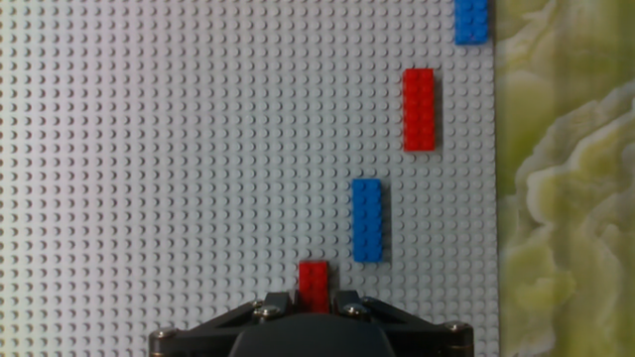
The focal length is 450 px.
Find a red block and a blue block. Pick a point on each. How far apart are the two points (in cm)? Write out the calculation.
Red block: at (418, 75), depth: about 25.6 cm
Blue block: at (367, 186), depth: about 25.6 cm
Difference in the image plane: about 7.0 cm
Depth difference = 25.6 - 25.6 = 0.0 cm
Distance = sqrt(difference in the image plane^2 + depth difference^2) = sqrt(7.0^2 + 0.0^2) = 7.0 cm
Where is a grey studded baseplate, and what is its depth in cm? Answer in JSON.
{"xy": [201, 113], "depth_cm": 26.1}
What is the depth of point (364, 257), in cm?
25.3
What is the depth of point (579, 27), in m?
0.27
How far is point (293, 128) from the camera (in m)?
0.26
